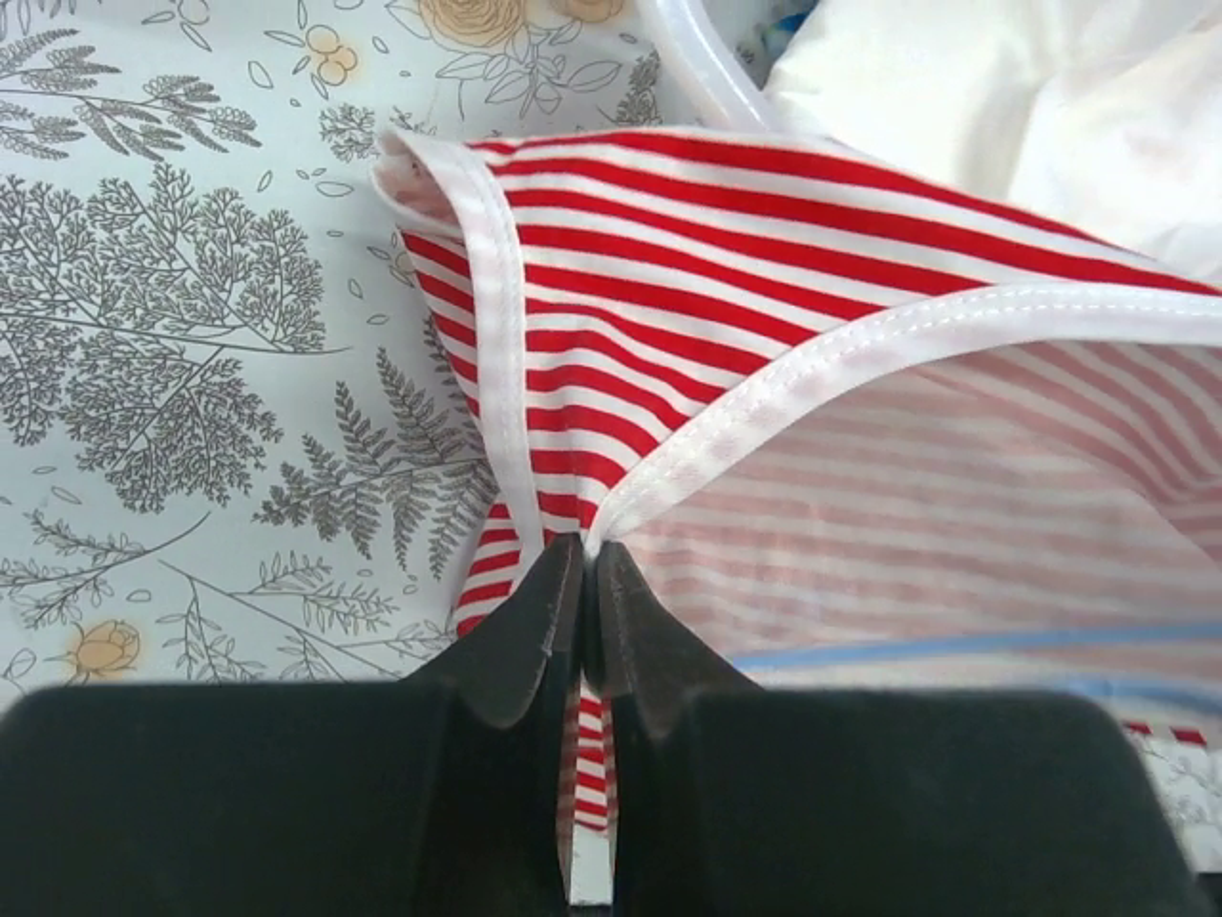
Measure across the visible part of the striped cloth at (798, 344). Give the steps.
Actual size ≈ 12.3 cm
Endpoints: (798, 140), (798, 646)
Size in the image = 646 - 140 = 506 px
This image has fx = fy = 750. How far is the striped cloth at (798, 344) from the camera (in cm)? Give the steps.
Depth = focal length * actual size / size in the image = 750 * 12.3 / 506 = 18.2 cm
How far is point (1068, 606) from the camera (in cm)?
18.3
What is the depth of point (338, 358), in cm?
25.0
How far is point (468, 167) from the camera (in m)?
0.18
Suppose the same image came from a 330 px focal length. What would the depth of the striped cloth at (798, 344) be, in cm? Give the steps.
Depth = focal length * actual size / size in the image = 330 * 12.3 / 506 = 8.0 cm
